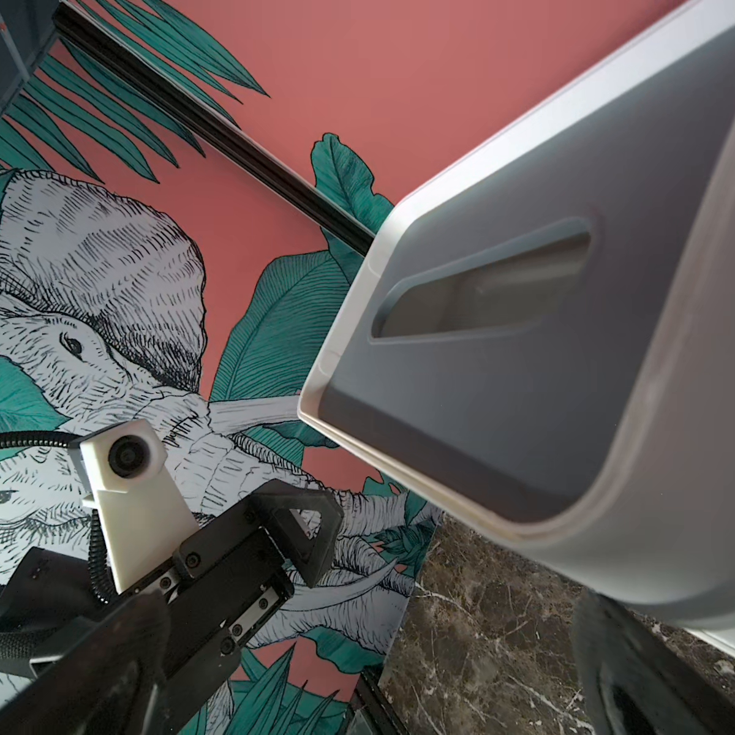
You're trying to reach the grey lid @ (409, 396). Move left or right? right
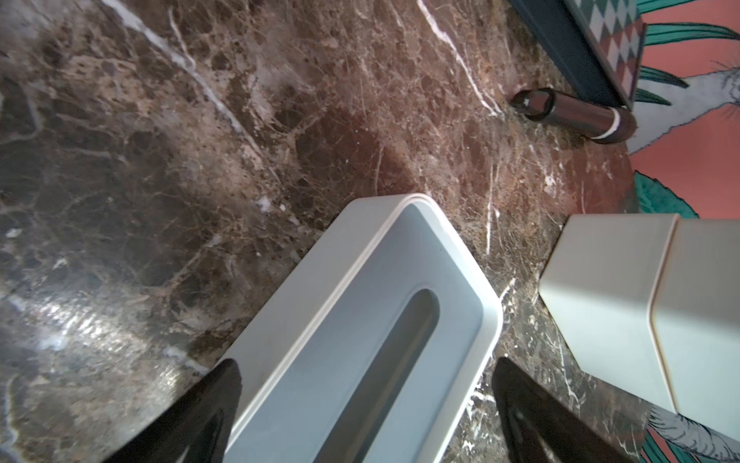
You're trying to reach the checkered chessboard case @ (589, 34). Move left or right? right
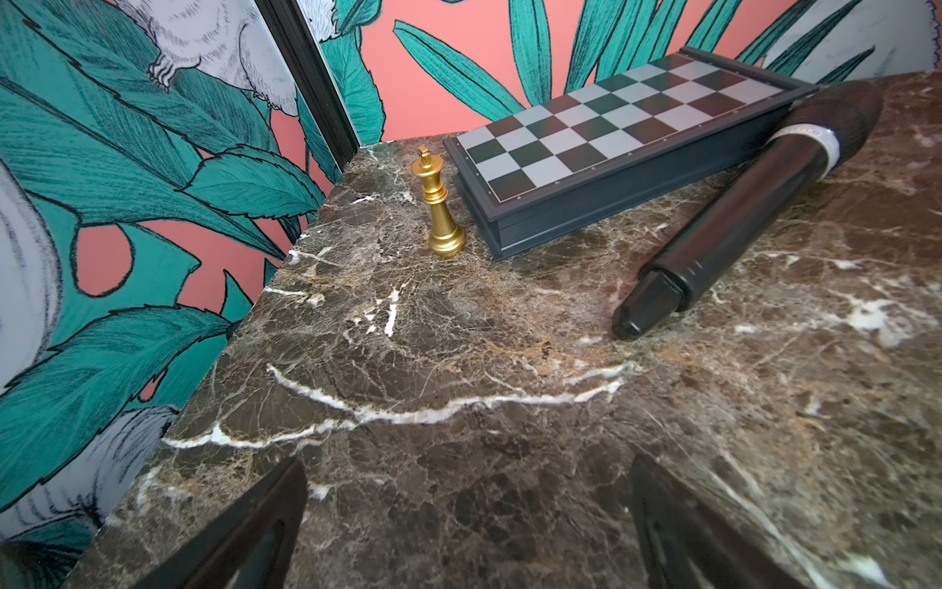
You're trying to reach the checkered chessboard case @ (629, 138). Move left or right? right
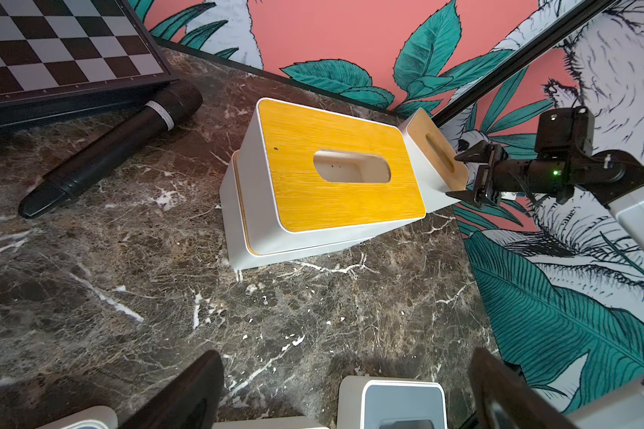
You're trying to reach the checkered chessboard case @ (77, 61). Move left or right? left
